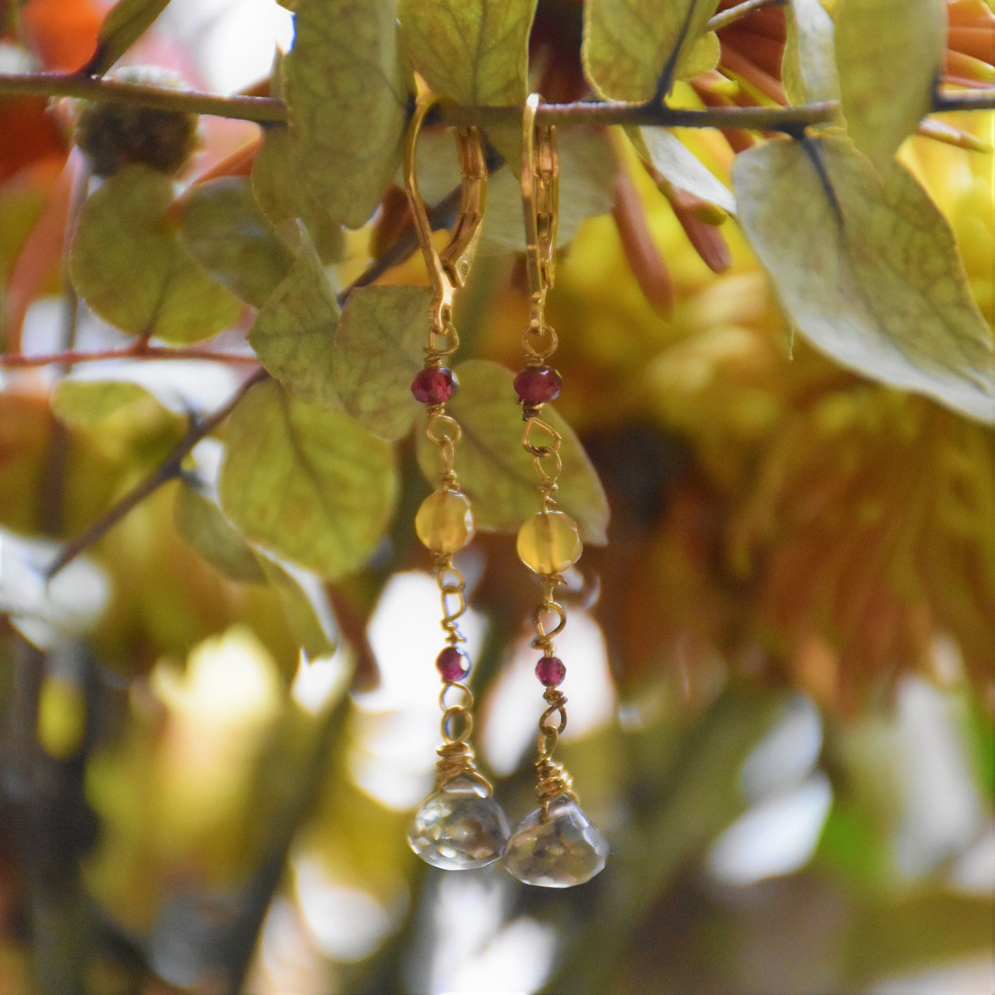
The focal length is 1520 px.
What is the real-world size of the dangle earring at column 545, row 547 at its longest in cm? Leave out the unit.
5.6
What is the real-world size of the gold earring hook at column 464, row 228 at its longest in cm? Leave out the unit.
1.8
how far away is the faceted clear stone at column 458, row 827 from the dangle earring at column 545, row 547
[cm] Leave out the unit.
2.1
